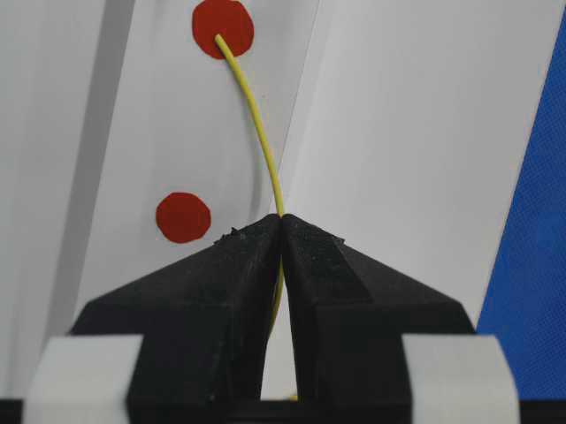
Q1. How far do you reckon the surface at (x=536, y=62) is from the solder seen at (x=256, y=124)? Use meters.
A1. They're about 0.111m apart.

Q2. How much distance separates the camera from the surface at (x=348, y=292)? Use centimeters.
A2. About 8.6cm from the camera.

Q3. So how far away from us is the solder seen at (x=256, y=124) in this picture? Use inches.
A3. 6.4in from the camera.

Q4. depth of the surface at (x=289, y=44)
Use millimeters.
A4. 167mm from the camera.

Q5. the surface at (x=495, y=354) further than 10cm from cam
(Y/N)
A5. N

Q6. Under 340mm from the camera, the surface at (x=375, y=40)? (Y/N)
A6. Y

